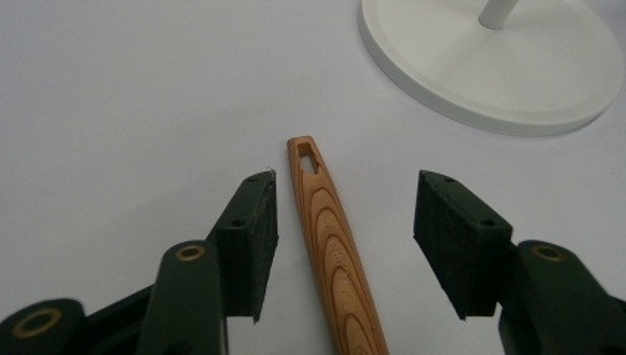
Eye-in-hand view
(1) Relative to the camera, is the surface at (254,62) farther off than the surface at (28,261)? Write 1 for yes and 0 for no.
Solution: 1
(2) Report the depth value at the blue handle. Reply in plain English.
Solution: No blue handle in view, so I can't say.
